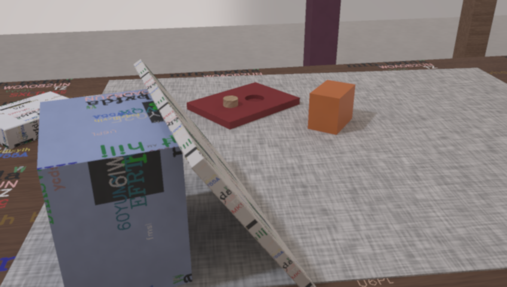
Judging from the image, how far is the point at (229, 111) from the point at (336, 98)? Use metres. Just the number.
0.122

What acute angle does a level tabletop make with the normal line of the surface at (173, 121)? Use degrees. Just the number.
57

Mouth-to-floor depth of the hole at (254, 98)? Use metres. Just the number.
0.005

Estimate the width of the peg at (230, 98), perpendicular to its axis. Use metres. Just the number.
0.017

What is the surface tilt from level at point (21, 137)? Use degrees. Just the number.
90

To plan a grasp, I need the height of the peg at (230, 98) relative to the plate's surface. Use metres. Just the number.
0.009

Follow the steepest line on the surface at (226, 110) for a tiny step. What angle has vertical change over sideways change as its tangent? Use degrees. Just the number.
2

